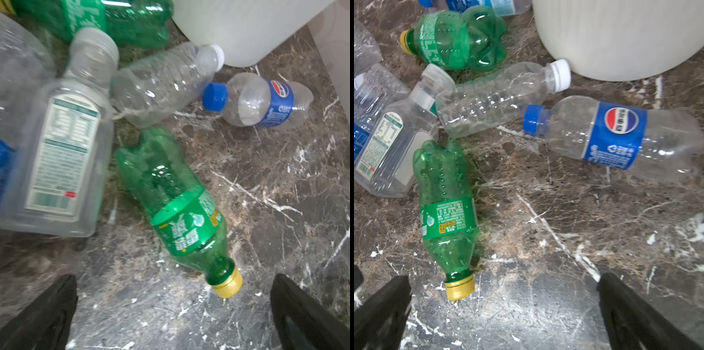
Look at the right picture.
In the gripper's forward direction, the gap from the tips to the yellow cap located at (460,288) measures 2.7 in.
Along where the gripper points, the separation between its tips and the blue-capped Pepsi bottle located at (615,136) is 4.2 in.
The side of the gripper that the blue-capped Pepsi bottle located at (615,136) is on is the right.
Relative to the gripper, the yellow cap located at (460,288) is on the left.
